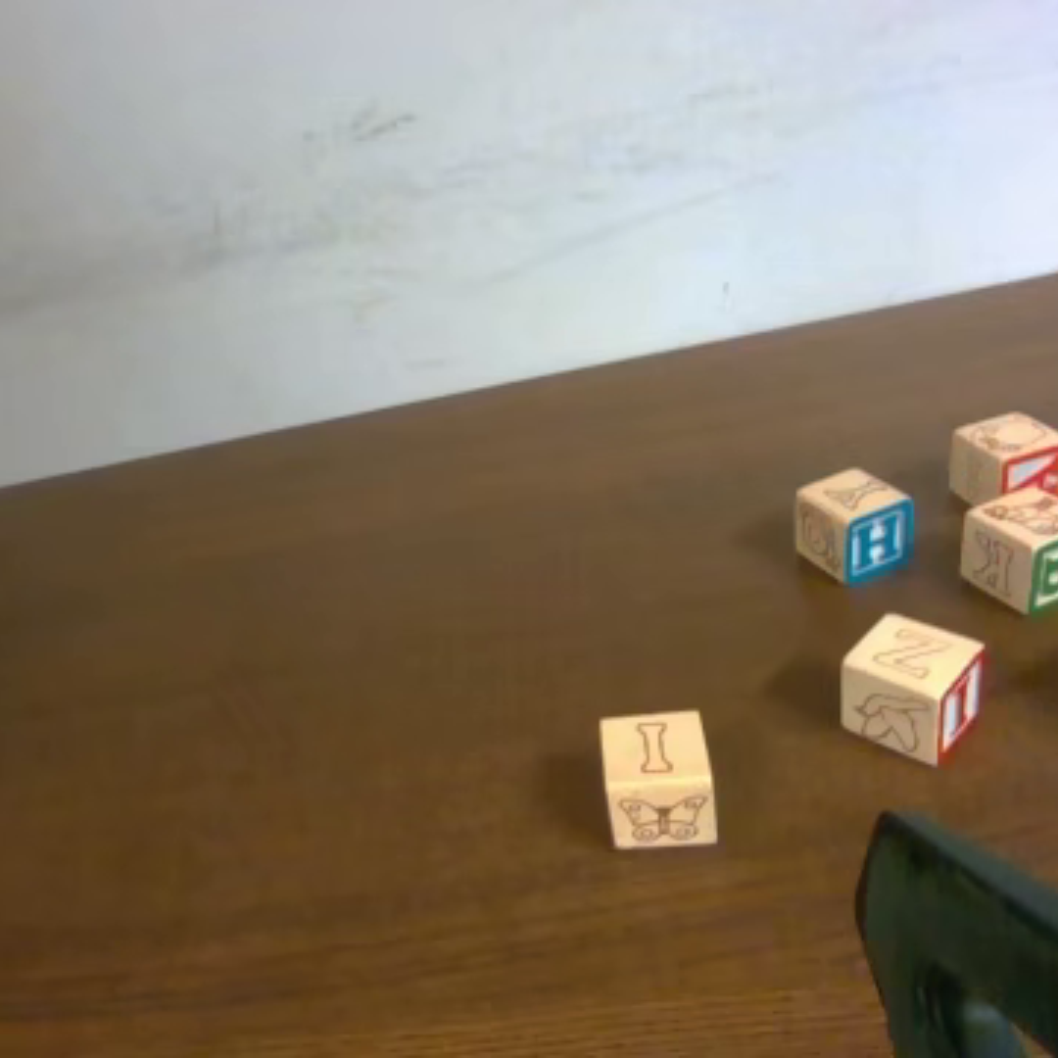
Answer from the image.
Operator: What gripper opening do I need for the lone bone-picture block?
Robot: Roughly 0.031 m
